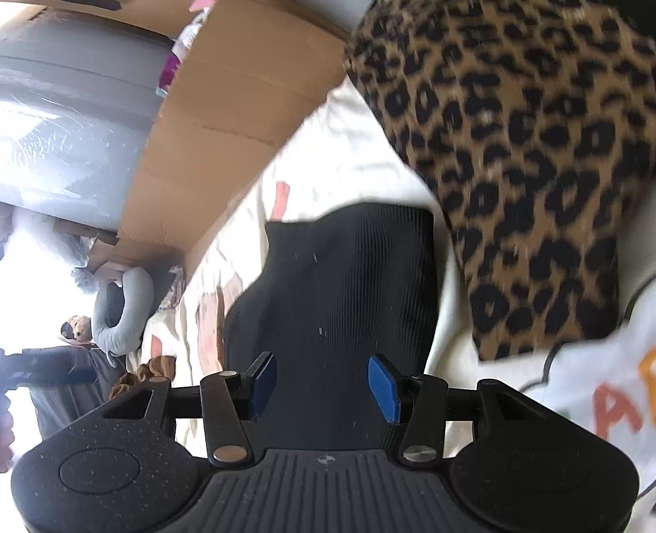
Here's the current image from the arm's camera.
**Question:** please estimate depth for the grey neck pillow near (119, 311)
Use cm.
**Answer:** It's roughly 80 cm from the lens.

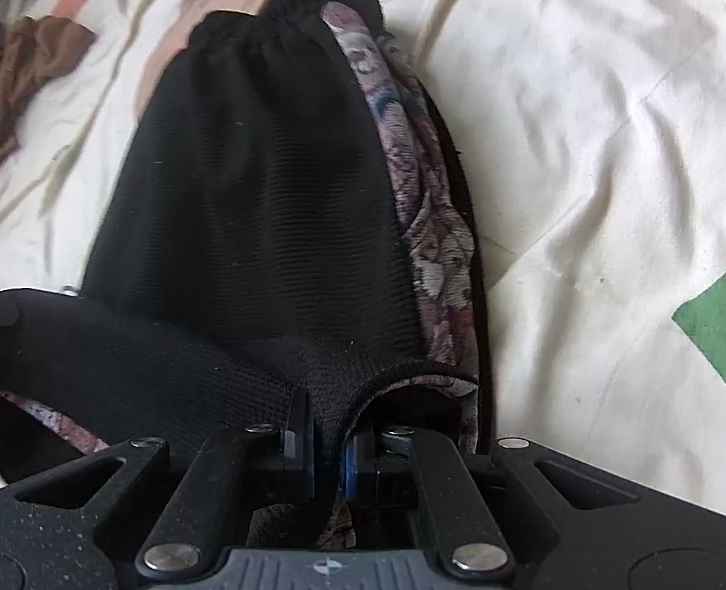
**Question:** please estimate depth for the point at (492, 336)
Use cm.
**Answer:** It's roughly 19 cm from the lens.

